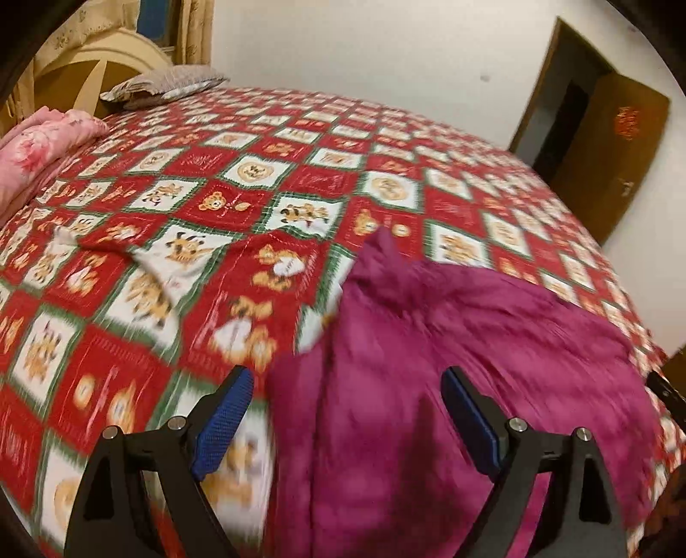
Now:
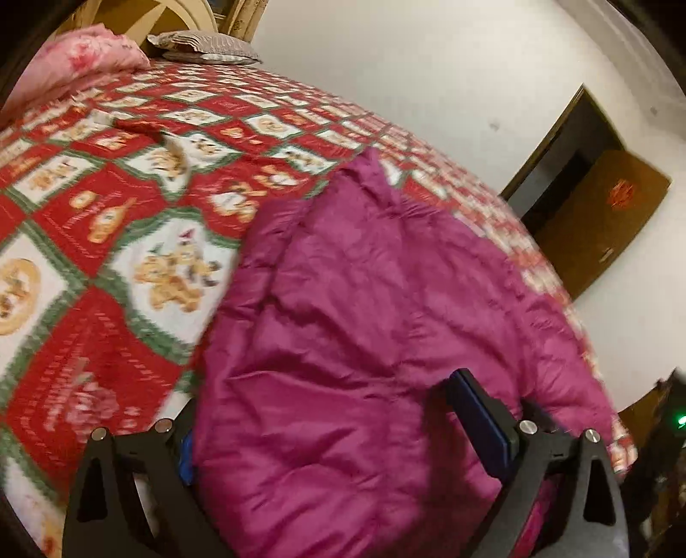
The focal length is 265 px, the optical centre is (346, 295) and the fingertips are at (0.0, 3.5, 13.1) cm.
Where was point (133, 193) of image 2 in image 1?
[130, 372]
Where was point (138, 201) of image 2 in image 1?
[138, 388]
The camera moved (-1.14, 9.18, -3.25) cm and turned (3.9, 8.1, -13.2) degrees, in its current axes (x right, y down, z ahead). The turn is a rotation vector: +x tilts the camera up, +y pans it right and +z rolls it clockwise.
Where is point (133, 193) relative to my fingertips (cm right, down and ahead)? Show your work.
Same point in image 1: (130, 372)
Lens distortion: too large to triangulate
Depth by eye ≈ 13.0 cm
Right of the camera ≈ -14.8 cm
Down from the camera ≈ -7.1 cm
From the fingertips = (right, down, depth) - fingertips = (-14.8, -7.1, 13.0) - (0.0, 3.5, 13.1) = (-14.8, -10.6, -0.1) cm
Would the fingertips close on that exact spot? no
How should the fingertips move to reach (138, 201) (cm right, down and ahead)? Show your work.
Same point in image 1: (138, 388)
Lens distortion: too large to triangulate
Depth by eye ≈ 12.9 cm
Right of the camera ≈ -14.0 cm
Down from the camera ≈ -6.4 cm
From the fingertips = (right, down, depth) - fingertips = (-14.0, -6.4, 12.9) - (0.0, 3.5, 13.1) = (-14.0, -9.9, -0.2) cm
Would the fingertips close on that exact spot? no
